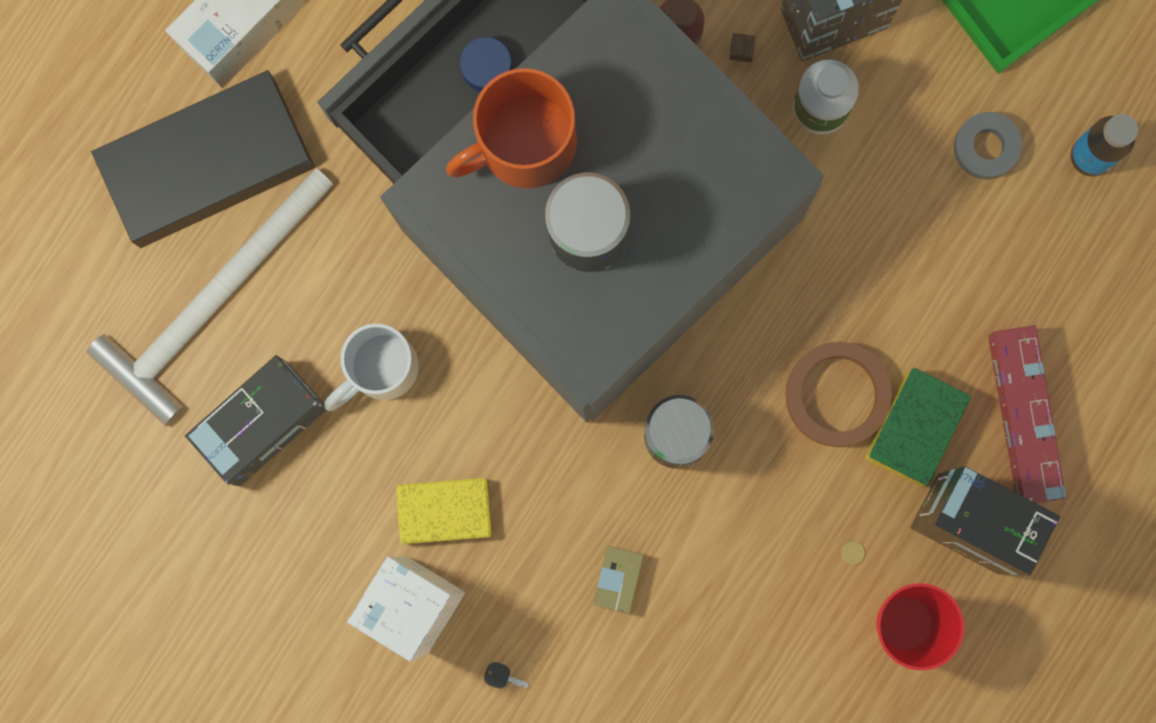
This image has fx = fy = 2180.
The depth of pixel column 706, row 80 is 202 cm.
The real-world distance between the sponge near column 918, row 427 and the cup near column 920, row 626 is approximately 20 cm.
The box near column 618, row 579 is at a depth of 217 cm.
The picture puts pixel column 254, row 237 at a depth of 221 cm.
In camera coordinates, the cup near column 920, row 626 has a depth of 218 cm.
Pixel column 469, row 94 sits 212 cm from the camera.
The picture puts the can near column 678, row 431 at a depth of 209 cm.
